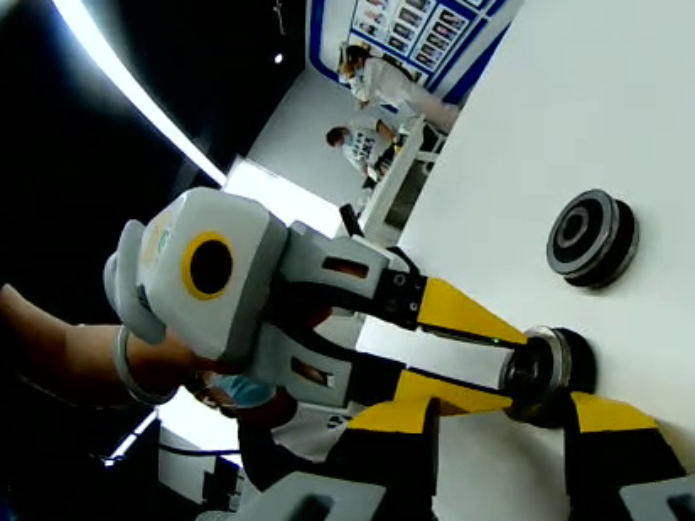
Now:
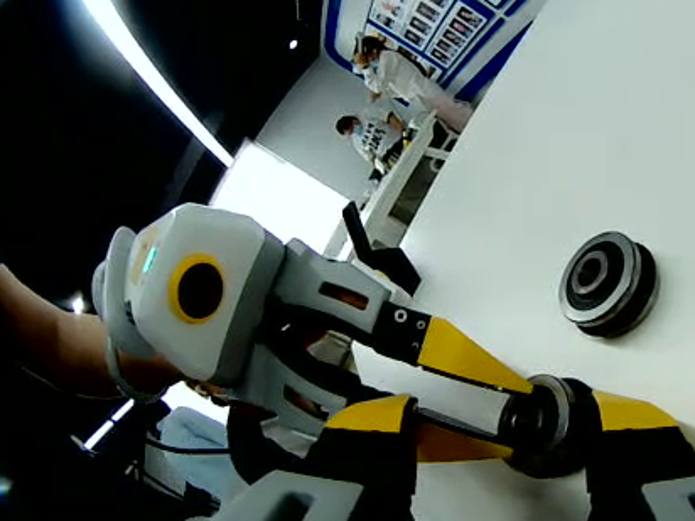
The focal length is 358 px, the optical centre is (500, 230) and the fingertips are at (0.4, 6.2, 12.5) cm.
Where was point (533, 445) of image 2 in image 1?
[530, 395]
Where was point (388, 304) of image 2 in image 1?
[388, 270]
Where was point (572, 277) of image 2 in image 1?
[558, 233]
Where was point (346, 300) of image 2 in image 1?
[348, 271]
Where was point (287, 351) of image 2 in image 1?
[294, 324]
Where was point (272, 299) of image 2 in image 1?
[278, 278]
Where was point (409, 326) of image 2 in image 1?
[407, 288]
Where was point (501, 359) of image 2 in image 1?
[496, 313]
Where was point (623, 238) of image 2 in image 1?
[603, 195]
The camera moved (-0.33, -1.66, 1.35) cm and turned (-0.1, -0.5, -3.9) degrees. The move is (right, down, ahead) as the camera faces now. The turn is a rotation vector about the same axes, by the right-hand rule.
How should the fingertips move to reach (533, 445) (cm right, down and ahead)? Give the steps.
Match in image 1: (530, 395)
Lens distortion: too large to triangulate
Estimated depth ~ 11.4 cm
Right of the camera ~ 1.2 cm
Down from the camera ~ 7.8 cm
From the fingertips = (right, down, depth) - fingertips = (1.2, 7.8, 11.4) - (0.4, 6.2, 12.5) = (0.8, 1.6, -1.1) cm
Is that point where the fingertips would close? maybe
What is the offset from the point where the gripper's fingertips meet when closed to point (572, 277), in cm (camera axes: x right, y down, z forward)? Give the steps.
Match in image 1: (558, 233)
Lens distortion: small
With the camera's turn undone = (558, 233) rotated by (0.1, 0.5, 3.9) degrees = (561, 236)
Disparity in y = 236 - 277 = -41 px
Pixels from centre = 236 - 230 = 6 px
Depth = (focal length * move down - pixels from centre * move ahead) / disparity = (358 * (-1.66) - 6 * 1.35) / (-41) = (-594.28 - 8.1) / (-41) = -602.38 / (-41) = 14.7 cm
Right of the camera = (x - centre x) * depth / focal length = (572 - 500) * 14.7 / 358 = 3.0 cm
Down from the camera = (y - centre y) * depth / focal length = (277 - 230) * 14.7 / 358 = 1.9 cm
From the fingertips = (right, down, depth) - fingertips = (3.0, 1.9, 14.7) - (0.4, 6.2, 12.5) = (2.6, -4.3, 2.2) cm
Is that point where the fingertips would close? no
